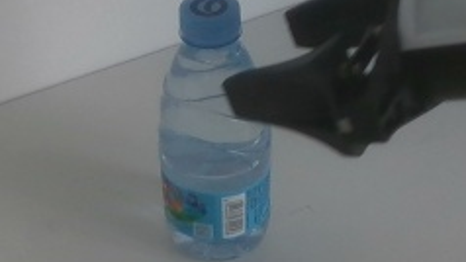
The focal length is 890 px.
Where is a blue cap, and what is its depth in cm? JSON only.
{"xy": [208, 8], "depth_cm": 45.5}
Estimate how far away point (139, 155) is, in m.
0.630
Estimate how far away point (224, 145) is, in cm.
48.4
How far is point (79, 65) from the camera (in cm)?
69.2
